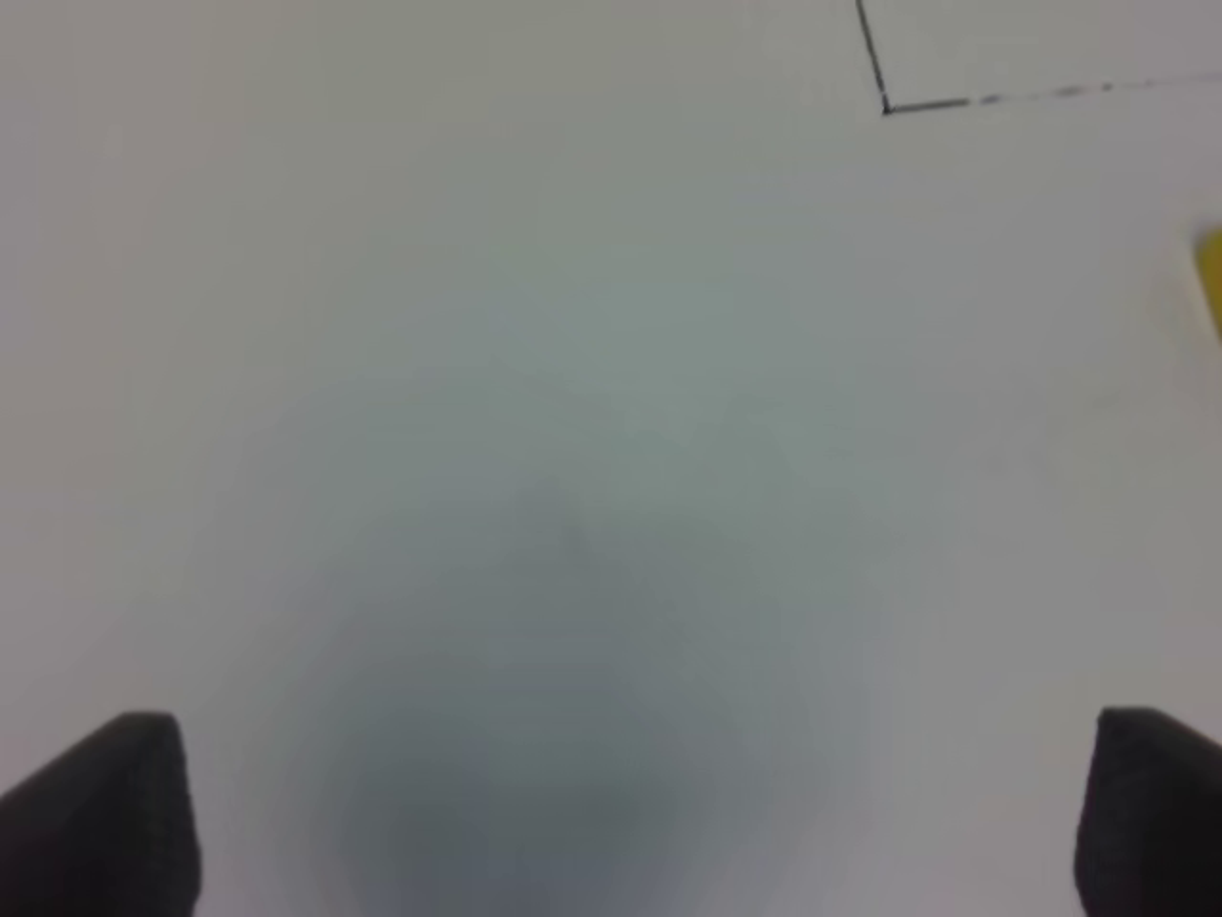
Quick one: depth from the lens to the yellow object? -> I'd estimate 43.4cm.
